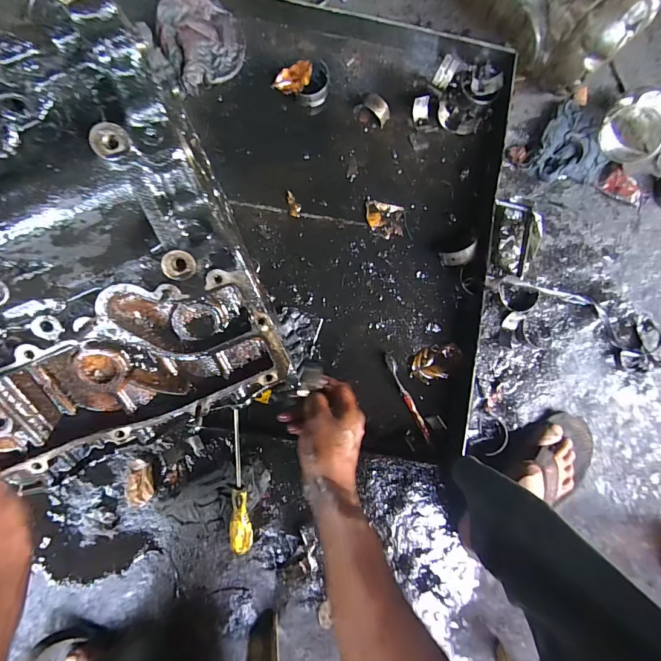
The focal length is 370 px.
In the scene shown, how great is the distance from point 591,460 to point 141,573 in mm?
752

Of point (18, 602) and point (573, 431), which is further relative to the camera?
point (573, 431)

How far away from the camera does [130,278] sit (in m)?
0.322

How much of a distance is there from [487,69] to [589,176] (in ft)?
0.865

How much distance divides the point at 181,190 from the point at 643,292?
78.3 centimetres

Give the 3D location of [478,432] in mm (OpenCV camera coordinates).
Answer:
(244, 168, 613)

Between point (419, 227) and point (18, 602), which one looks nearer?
point (18, 602)

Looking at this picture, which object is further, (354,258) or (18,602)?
(354,258)

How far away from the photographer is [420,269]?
621mm

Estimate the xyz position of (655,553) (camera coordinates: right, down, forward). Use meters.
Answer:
(0.554, 0.381, 0.634)

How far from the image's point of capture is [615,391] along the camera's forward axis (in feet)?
2.120

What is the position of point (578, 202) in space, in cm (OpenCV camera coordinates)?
(44.6, -23.0, 66.9)

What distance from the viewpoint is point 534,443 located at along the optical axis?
0.598 m

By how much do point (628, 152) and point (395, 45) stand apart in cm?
44.8

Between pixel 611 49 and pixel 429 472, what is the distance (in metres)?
0.686

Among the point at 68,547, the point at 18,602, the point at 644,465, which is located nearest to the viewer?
the point at 18,602

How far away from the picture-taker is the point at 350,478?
355mm

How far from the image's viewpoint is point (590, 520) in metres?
0.632

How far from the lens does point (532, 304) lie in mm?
634

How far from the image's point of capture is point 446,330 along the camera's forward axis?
24.77 inches

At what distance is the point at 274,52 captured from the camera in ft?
2.070

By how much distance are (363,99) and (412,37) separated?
138mm

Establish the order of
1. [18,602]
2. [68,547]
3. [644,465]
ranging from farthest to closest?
[644,465] > [68,547] > [18,602]
